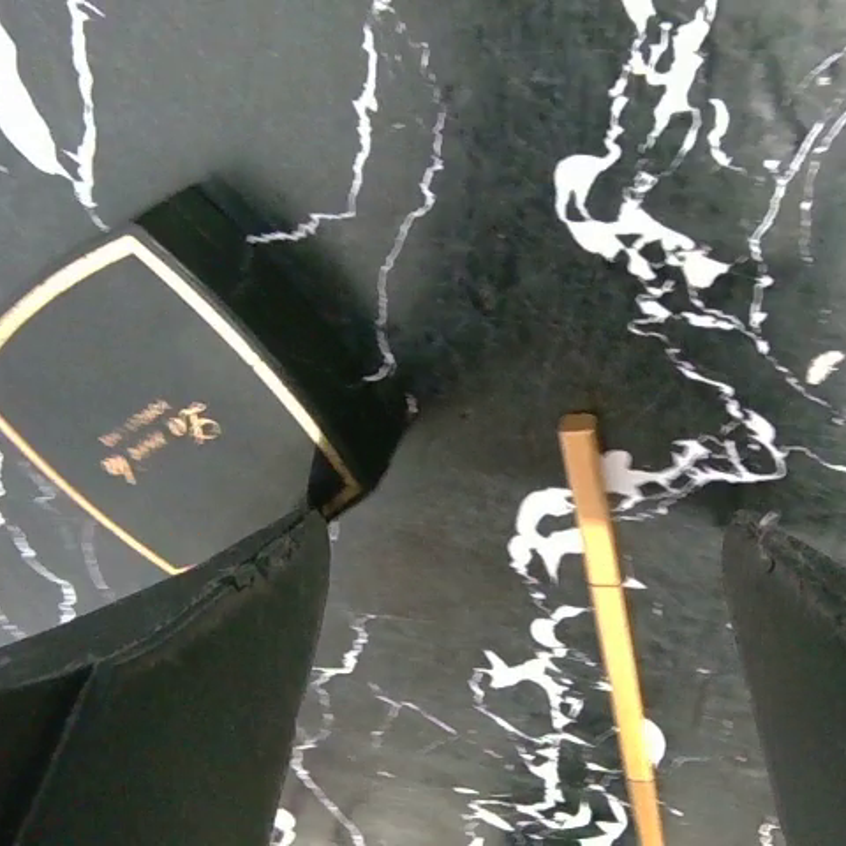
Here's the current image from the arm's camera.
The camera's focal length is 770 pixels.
<question>If I flick the gold tube sideways toward whichever left-or-right border of the image is farthest, does it go right or left?</question>
<answer>left</answer>
<question>Rotate this picture by 180°. Which side is the compact on relative to the gold tube, right or left?</question>
<answer>right</answer>
<question>If the gripper must avoid moving toward the compact, should it shift left or right in the camera image?</question>
<answer>right</answer>
